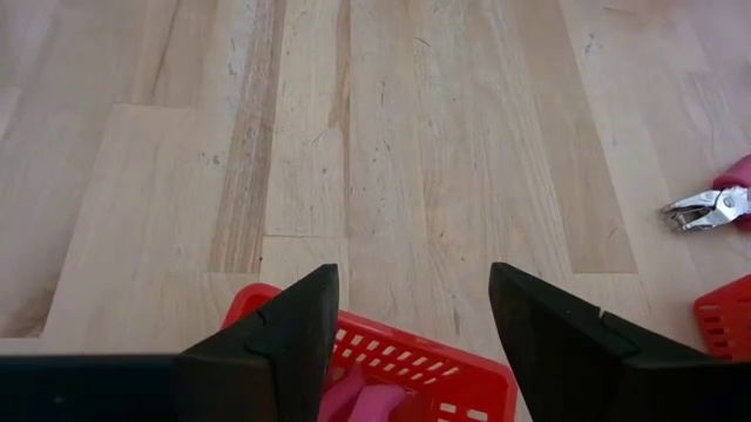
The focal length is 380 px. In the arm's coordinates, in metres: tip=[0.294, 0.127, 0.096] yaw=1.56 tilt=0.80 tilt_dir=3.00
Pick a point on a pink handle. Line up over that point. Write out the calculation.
Pink handle: pixel (366, 403)
Where the gripper would land: (371, 326)
Error right in the picture ~ -0.008 m
Error up in the picture ~ -0.034 m
Picture right, in the arm's axes = (cos(yaw), sin(yaw)) = (cos(1.56), sin(1.56)) = (0.011, 1.000)
Picture up, in the arm's axes = (-sin(yaw), cos(yaw)) = (-1.000, 0.011)
Move = error right * picture right + error up * picture up = -0.008 * (0.011, 1.000) + (-0.034) * (-1.000, 0.011) = (0.034, -0.008) m
Target = tip + move = (0.294, 0.127) + (0.034, -0.008) = (0.328, 0.119) m
Distance to move = sqrt(0.034**2 + (-0.008)**2) = 0.035 m
Lined up already (within 0.02 m)? 0.035 >= 0.02, so no
